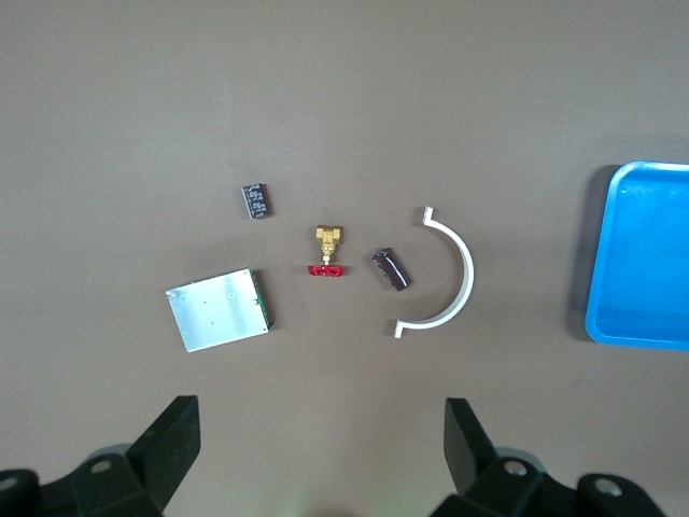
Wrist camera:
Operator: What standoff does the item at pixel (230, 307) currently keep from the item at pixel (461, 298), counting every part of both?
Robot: About 18.4 centimeters
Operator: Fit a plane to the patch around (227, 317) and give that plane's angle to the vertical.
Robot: About 89°
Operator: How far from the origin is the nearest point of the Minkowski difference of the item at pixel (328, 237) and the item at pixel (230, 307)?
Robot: About 10.1 centimeters
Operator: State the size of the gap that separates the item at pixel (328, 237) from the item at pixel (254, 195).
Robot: About 7.2 centimeters
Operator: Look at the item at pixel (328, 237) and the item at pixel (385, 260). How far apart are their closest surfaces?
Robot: About 5.4 centimeters
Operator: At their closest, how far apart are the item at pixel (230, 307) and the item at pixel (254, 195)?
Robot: About 7.1 centimeters
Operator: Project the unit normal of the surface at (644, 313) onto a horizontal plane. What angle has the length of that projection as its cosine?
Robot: About 89°
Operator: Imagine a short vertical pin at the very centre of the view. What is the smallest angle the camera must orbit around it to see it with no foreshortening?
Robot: About 81°
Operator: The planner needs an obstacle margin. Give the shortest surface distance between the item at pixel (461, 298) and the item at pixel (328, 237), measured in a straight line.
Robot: About 11.4 centimeters
